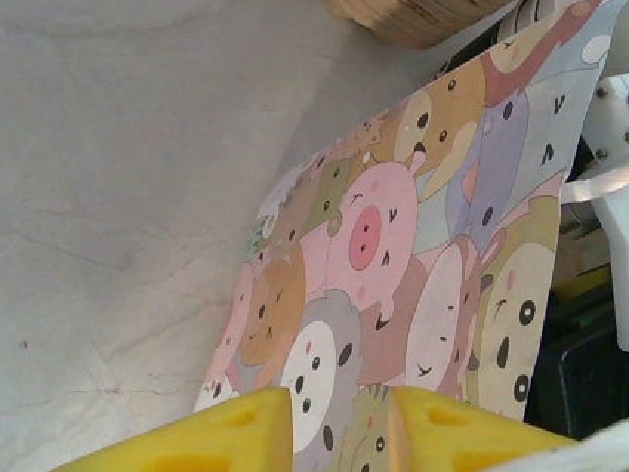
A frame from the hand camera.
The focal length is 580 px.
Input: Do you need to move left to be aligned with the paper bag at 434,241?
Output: Nope.
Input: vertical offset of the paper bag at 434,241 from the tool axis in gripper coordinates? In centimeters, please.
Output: Go 2.2 centimeters down.
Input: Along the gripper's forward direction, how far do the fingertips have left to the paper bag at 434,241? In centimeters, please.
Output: Still 9.3 centimeters.
